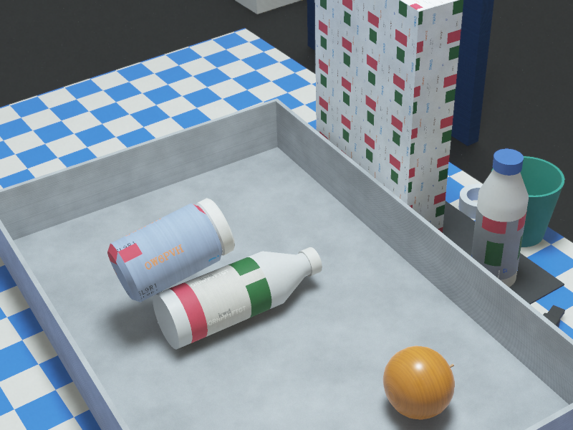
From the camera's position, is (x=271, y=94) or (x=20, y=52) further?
(x=20, y=52)

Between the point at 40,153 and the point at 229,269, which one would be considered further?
the point at 40,153

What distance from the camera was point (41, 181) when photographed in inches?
44.37

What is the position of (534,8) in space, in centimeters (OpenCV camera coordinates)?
(81.1, -67.3, 311.0)

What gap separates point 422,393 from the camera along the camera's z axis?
0.87m

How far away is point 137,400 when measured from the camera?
36.93 inches

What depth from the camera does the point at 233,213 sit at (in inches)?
46.43

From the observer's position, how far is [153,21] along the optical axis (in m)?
3.11

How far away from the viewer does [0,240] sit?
1.08 m

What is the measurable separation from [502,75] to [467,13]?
524 mm

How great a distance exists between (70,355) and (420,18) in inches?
18.64

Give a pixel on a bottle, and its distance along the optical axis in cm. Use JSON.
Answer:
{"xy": [501, 217], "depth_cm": 99.5}

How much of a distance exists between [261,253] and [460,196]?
0.29m

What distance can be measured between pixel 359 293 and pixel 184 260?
0.21m

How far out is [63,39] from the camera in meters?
3.03

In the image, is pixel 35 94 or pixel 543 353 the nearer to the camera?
pixel 543 353

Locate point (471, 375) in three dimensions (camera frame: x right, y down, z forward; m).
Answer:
(0.185, 0.161, 0.953)

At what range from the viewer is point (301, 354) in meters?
0.98
